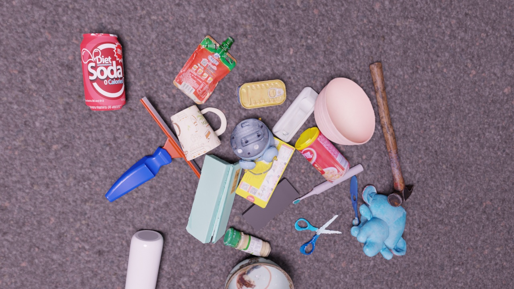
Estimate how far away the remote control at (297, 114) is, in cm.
83.6
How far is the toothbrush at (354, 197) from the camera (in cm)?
90.6
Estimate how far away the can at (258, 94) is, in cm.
79.3
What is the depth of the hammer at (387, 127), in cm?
86.6
